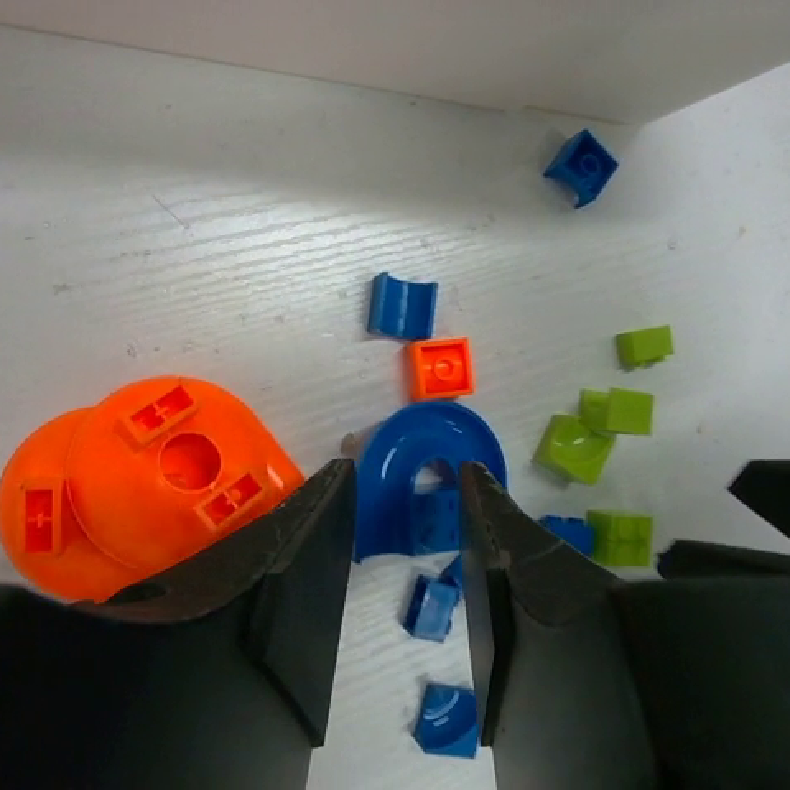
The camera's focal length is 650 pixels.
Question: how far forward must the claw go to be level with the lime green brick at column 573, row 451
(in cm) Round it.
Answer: 3 cm or so.

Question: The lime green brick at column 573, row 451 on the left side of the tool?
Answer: no

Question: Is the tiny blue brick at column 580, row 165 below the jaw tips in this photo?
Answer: No.

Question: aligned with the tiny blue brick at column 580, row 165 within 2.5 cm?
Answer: no

